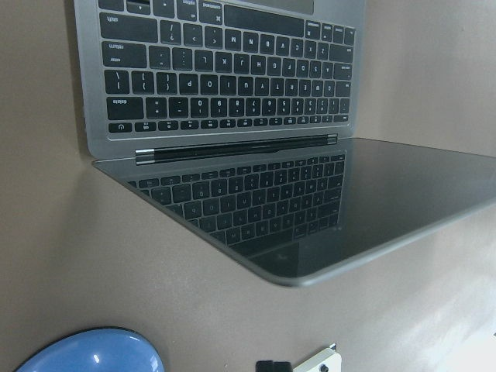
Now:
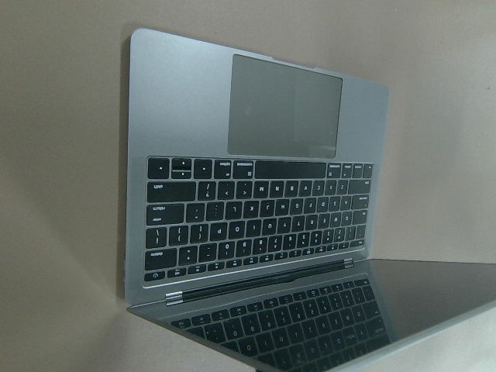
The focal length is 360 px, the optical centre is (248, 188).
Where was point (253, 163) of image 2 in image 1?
[221, 7]
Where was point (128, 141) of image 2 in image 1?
out of view
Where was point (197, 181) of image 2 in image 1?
[158, 19]
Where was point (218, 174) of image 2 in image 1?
[181, 14]
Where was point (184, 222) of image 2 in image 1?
[148, 68]
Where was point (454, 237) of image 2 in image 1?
[440, 127]
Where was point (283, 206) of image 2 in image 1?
[259, 64]
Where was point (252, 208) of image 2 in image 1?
[224, 61]
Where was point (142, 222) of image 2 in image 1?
[98, 60]
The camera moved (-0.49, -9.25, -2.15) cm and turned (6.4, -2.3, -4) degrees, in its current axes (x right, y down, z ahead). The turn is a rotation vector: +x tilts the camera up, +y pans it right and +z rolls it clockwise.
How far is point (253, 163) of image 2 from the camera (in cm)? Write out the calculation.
In image 1: (221, 7)
Lens distortion: small
Corrected for the turn = (221, 7) rotated by (-6.4, 2.3, 4) degrees = (247, 54)
Disparity in y = 54 - 163 = -109 px
Pixels from centre = 54 - 188 = -134 px
Depth = (focal length · move down - pixels from centre · move ahead) / disparity = (360 · (-9.25) - (-134) · (-2.15)) / (-109) = (-3330 - 288.1) / (-109) = -3618.1 / (-109) = 33.2 cm
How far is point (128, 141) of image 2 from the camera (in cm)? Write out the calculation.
In image 1: out of view, so can't triangulate
Estimated depth ≈ 26.8 cm
